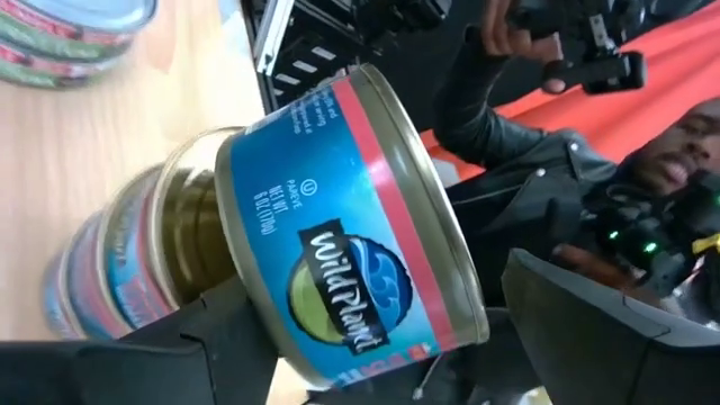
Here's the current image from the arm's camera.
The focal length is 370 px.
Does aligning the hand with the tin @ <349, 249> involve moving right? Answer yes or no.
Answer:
no
